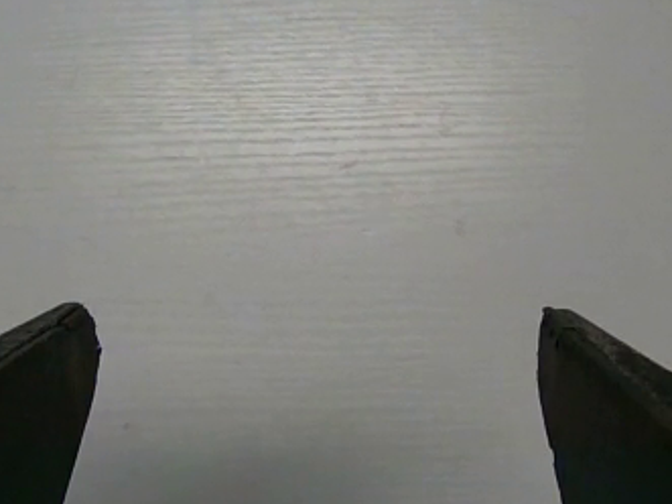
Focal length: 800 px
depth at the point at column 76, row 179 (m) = 0.292
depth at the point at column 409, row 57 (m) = 0.305
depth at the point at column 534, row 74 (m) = 0.310
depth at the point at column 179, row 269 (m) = 0.295
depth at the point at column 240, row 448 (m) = 0.296
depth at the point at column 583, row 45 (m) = 0.312
